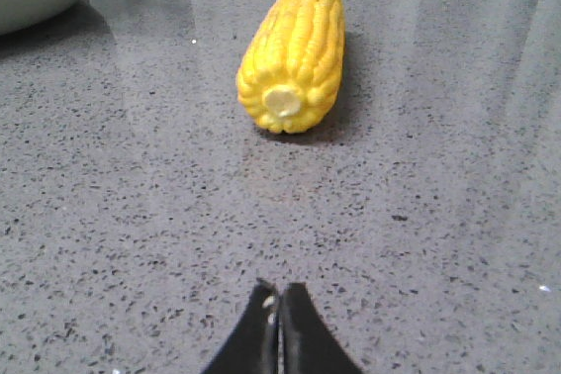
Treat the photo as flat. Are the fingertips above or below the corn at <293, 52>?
below
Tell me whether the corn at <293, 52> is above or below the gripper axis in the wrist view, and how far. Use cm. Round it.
up by 5 centimeters
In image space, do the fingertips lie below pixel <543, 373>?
no
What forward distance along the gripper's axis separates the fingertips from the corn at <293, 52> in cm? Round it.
13 centimeters
